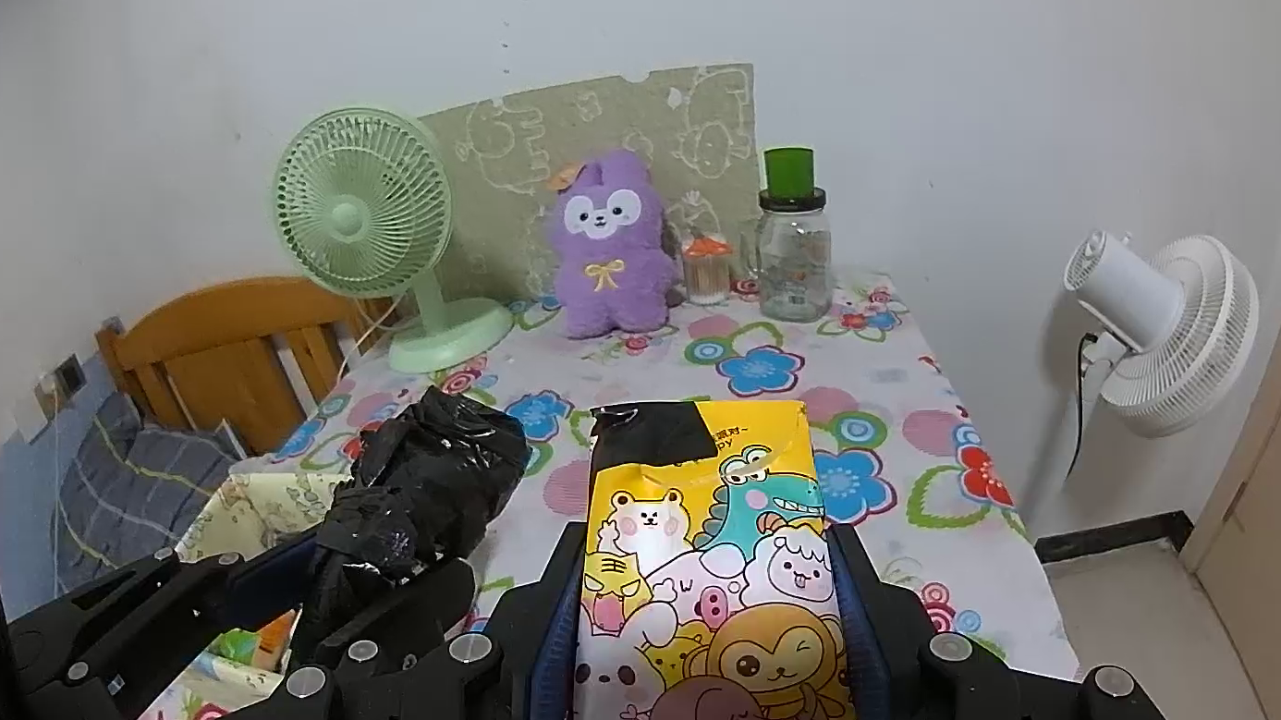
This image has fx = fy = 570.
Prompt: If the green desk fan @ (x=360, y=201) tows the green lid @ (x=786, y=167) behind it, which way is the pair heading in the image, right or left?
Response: left

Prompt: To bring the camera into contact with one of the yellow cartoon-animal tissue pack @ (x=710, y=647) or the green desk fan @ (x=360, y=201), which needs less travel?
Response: the yellow cartoon-animal tissue pack

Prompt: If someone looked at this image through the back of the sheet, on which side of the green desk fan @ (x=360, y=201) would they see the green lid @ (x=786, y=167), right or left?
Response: left

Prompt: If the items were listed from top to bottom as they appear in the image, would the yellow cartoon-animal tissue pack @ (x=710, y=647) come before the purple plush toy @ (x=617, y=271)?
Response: no

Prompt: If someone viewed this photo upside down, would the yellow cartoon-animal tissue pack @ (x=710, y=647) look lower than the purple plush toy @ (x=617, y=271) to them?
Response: no

